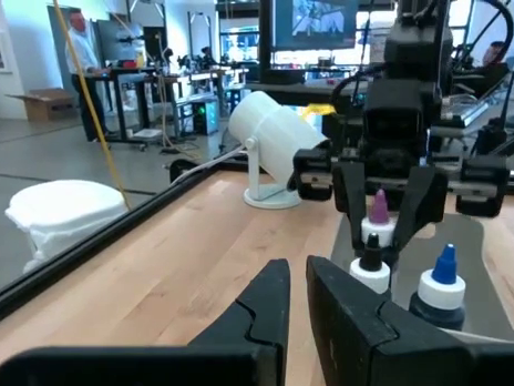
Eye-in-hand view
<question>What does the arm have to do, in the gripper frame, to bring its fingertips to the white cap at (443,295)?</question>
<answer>11.2 cm to the right, 8.5 cm down, 10.8 cm forward</answer>
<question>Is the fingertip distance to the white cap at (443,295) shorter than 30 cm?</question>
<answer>Yes</answer>
